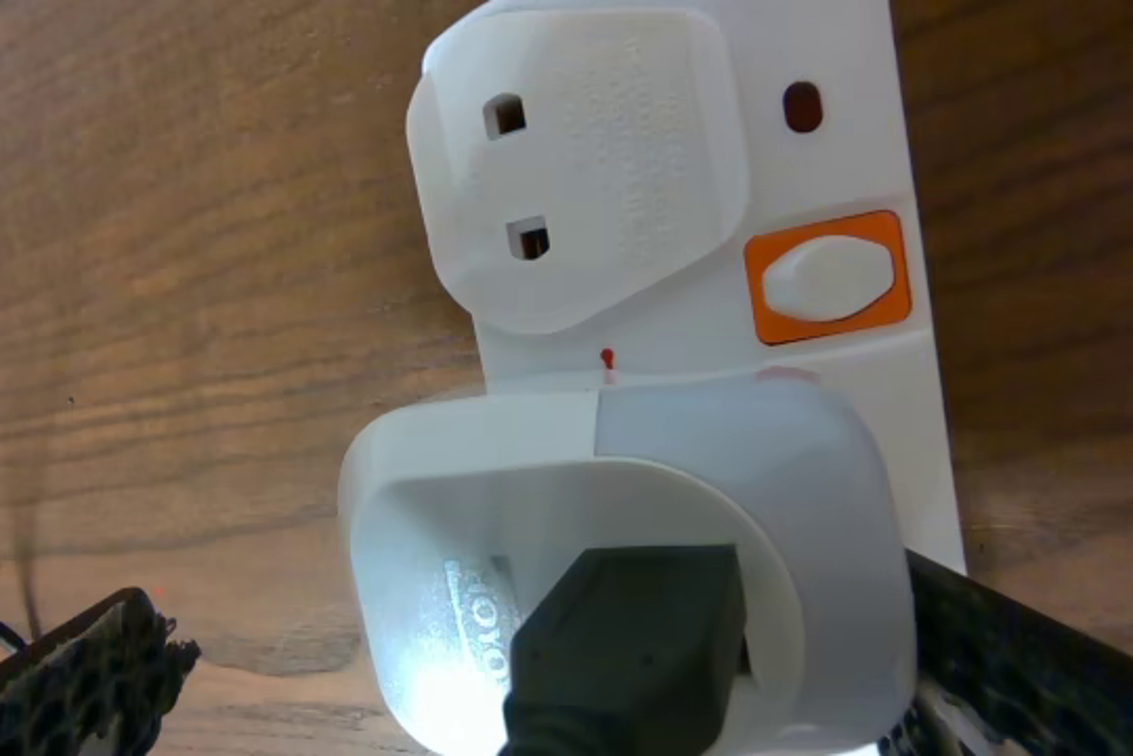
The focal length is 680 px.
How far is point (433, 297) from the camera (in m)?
0.142
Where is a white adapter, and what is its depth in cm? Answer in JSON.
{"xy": [659, 150], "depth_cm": 9.2}
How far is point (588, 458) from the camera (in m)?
0.074
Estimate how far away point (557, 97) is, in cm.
9.7
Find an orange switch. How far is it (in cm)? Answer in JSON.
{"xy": [869, 229], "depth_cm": 9.1}
